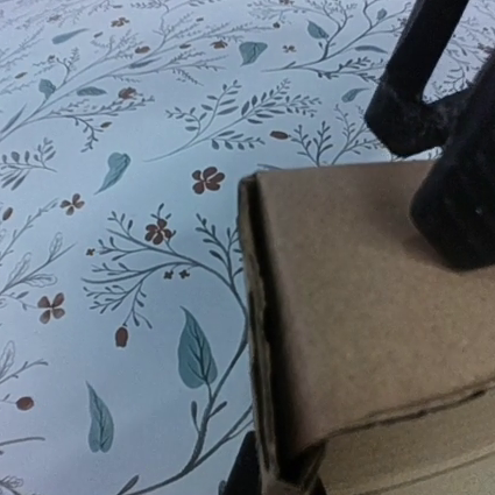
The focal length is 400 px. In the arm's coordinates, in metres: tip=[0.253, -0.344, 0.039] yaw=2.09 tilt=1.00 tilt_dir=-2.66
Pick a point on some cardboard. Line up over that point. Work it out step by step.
Cardboard: pixel (443, 382)
Spot straight below the gripper: (273, 448)
Offset right in the picture ≈ 0.019 m
Offset up in the picture ≈ 0.004 m
Picture right, in the arm's axes = (cos(yaw), sin(yaw)) = (cos(2.09), sin(2.09)) = (-0.496, 0.868)
Picture up, in the arm's axes = (-sin(yaw), cos(yaw)) = (-0.868, -0.496)
Move = offset right × picture right + offset up × picture up = 0.019 × (-0.496, 0.868) + 0.004 × (-0.868, -0.496) = (-0.013, 0.015) m
Goal = tip + move = (0.253, -0.344) + (-0.013, 0.015) = (0.240, -0.329) m
Distance to move = √((-0.013)² + 0.015²) = 0.01985 m
Lined up before the move (within 0.02 m)? 0.01985 < 0.02, so yes
